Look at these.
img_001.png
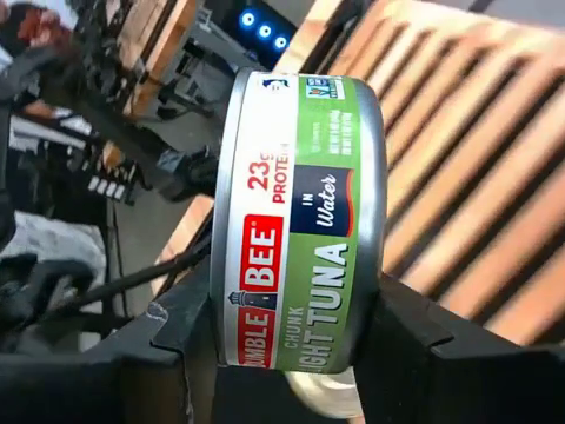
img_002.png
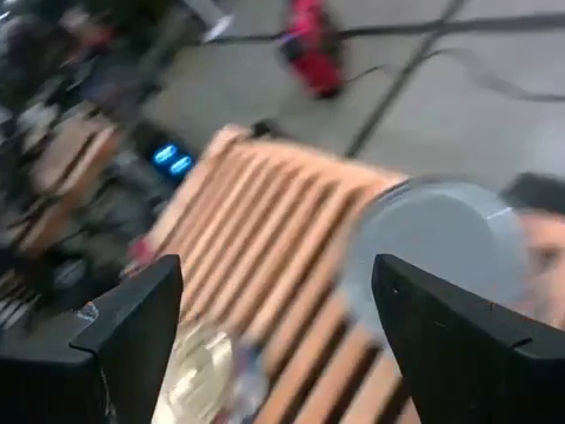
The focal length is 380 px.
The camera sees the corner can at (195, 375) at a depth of 10.6 in.
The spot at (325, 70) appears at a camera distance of 78.5 in.
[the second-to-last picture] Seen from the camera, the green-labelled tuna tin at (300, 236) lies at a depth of 3.2 in.
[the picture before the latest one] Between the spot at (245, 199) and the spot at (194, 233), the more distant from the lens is the spot at (194, 233).
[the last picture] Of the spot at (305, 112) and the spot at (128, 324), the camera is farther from the spot at (305, 112).
